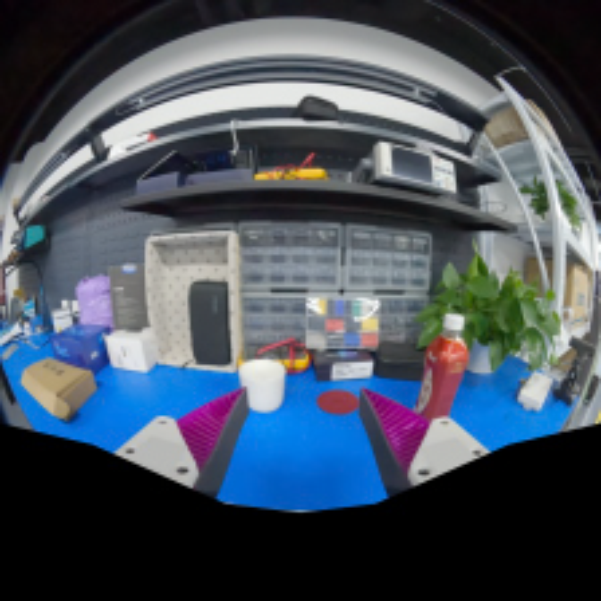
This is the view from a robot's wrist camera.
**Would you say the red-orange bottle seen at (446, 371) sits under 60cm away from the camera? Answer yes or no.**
yes

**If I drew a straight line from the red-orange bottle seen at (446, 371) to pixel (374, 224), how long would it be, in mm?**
620

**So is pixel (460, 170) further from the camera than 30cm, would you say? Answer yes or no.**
yes

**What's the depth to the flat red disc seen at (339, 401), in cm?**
45.6

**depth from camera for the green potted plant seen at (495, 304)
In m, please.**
0.429

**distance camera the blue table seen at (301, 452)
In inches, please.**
12.2

